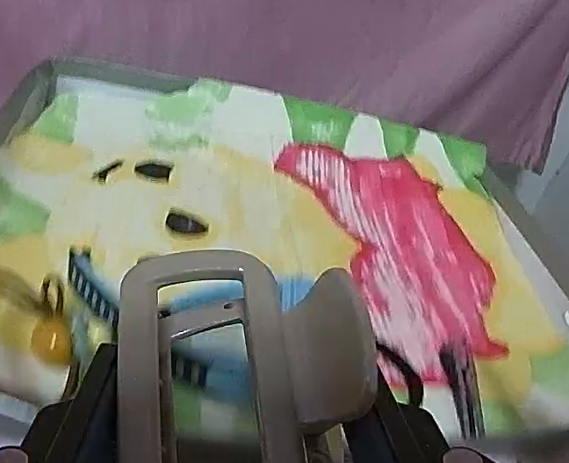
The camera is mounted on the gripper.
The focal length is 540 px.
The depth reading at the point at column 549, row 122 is 46.8 inches.
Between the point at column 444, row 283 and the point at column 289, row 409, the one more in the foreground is the point at column 289, row 409.
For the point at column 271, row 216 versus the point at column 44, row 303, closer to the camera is the point at column 44, row 303.
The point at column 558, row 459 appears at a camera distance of 9.5 inches.
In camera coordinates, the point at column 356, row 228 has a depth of 13.3 inches.
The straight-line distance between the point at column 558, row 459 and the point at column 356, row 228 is 7.3 inches.
